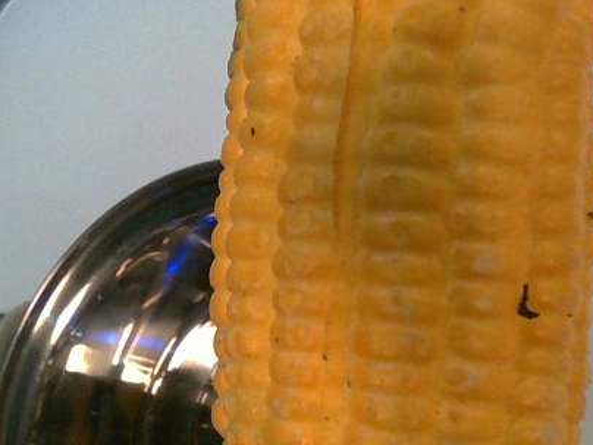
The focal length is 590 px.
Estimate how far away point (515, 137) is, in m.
0.062
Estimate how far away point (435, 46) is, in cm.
6.1
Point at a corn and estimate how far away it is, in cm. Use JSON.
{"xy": [404, 281], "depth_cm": 6.2}
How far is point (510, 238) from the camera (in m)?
0.062
